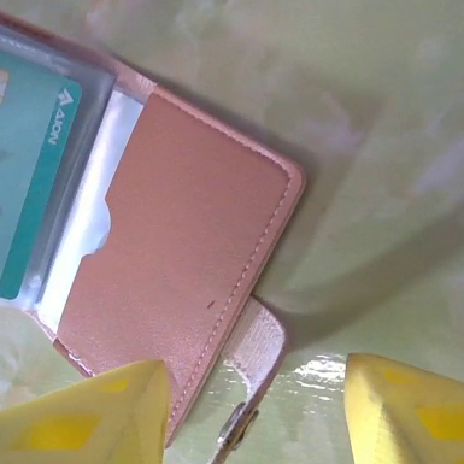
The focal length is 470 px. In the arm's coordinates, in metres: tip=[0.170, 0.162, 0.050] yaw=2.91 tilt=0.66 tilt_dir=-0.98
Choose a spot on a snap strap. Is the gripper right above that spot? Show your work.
Snap strap: at (256, 357)
Spot straight below the gripper: (328, 326)
Error right in the picture ≈ -0.023 m
Error up in the picture ≈ -0.013 m
Picture right, in the arm's axes = (cos(yaw), sin(yaw)) = (cos(2.91), sin(2.91)) = (-0.973, 0.230)
Picture up, in the arm's axes = (-sin(yaw), cos(yaw)) = (-0.230, -0.973)
Move = error right · picture right + error up · picture up = -0.023 · (-0.973, 0.230) + (-0.013) · (-0.230, -0.973) = (0.025, 0.007) m
Target = tip + move = (0.170, 0.162) + (0.025, 0.007) = (0.195, 0.169) m
Distance to move = √(0.025² + 0.007²) = 0.026 m
Lined up (within 0.02 m)? 0.026 ≥ 0.02, so no
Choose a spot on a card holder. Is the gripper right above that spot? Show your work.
Card holder: at (201, 224)
Spot straight below the gripper: (328, 326)
Error right in the picture ≈ -0.040 m
Error up in the picture ≈ 0.027 m
Picture right, in the arm's axes = (cos(yaw), sin(yaw)) = (cos(2.91), sin(2.91)) = (-0.973, 0.230)
Picture up, in the arm's axes = (-sin(yaw), cos(yaw)) = (-0.230, -0.973)
Move = error right · picture right + error up · picture up = -0.040 · (-0.973, 0.230) + 0.027 · (-0.230, -0.973) = (0.033, -0.035) m
Target = tip + move = (0.170, 0.162) + (0.033, -0.035) = (0.203, 0.127) m
Distance to move = √(0.033² + (-0.035)²) = 0.048 m
Lined up (within 0.02 m)? 0.048 ≥ 0.02, so no
